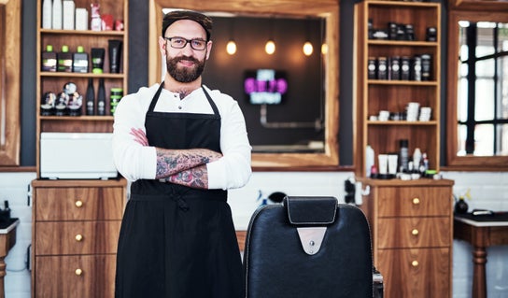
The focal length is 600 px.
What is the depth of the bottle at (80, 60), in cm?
408.6
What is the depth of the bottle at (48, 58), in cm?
404.3
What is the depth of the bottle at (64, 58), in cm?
407.8
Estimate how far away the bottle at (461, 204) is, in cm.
457.4
